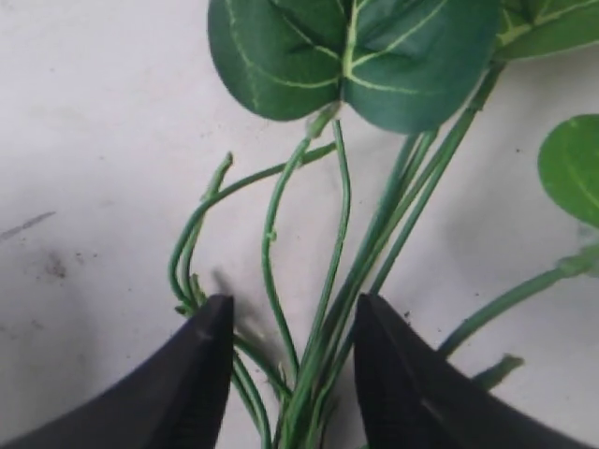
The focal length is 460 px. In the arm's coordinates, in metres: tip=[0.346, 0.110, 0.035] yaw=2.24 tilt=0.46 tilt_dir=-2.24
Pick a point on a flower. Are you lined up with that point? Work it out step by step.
Flower: pixel (329, 282)
Spot straight below the gripper: (310, 302)
Error right in the image: about 0.007 m
Error up in the image: about 0.009 m
Image right, in the arm's axes = (cos(yaw), sin(yaw)) = (cos(2.24), sin(2.24)) = (-0.620, 0.784)
Image up, in the arm's axes = (-sin(yaw), cos(yaw)) = (-0.784, -0.620)
Move = error right * image right + error up * image up = 0.007 * (-0.620, 0.784) + 0.009 * (-0.784, -0.620) = (-0.011, 0.000) m
Target = tip + move = (0.346, 0.110) + (-0.011, 0.000) = (0.335, 0.110) m
Length of the move = sqrt((-0.011)^2 + 0.000^2) = 0.011 m
Lined up (within 0.02 m)? 0.011 < 0.02, so yes
